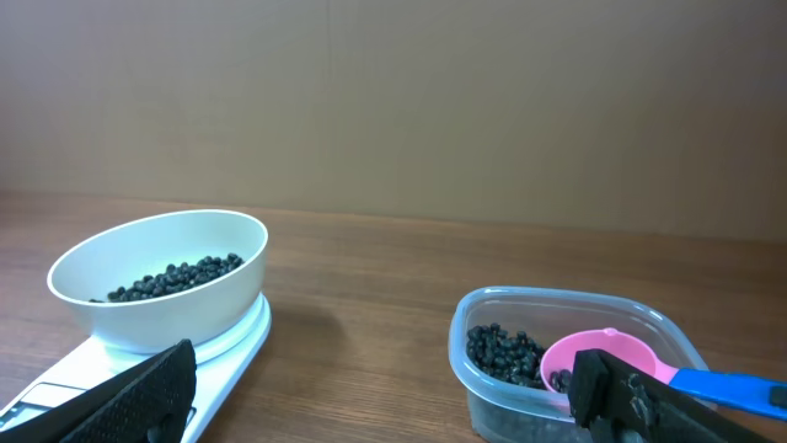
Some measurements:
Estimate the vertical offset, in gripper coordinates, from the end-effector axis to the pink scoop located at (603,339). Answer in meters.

It's 0.13 m down in the gripper's frame.

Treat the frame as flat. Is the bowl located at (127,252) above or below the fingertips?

The bowl located at (127,252) appears above the fingertips in the frame.

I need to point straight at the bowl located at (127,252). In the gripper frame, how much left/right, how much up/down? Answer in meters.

Aligning the claw with the bowl located at (127,252) in the end effector's frame takes 0.26 m to the left and 0.12 m down.

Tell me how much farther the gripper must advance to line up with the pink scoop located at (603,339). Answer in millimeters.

The pink scoop located at (603,339): 156 mm.

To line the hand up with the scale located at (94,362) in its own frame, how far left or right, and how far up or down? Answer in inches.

Go 10 in to the left and 7 in down.

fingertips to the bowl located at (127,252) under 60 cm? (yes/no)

Yes.

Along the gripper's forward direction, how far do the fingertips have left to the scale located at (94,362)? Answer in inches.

7 in.

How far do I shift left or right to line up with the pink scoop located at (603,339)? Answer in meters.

Best guess: 0.15 m to the right.

